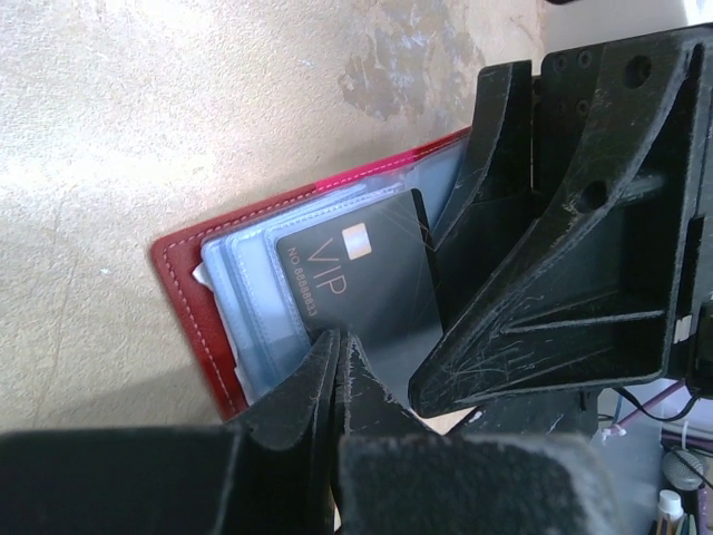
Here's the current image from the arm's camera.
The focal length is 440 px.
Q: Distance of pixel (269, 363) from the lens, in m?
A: Close to 0.142 m.
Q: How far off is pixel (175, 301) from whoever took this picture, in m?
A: Looks like 0.131 m.
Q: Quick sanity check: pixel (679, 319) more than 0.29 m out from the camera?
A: no
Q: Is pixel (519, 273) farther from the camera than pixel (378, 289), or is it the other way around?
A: Pixel (378, 289) is further.
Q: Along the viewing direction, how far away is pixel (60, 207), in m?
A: The camera is 0.110 m from pixel (60, 207).
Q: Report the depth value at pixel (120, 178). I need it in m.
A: That's 0.120 m.
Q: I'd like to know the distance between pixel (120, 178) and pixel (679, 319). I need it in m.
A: Just about 0.174 m.
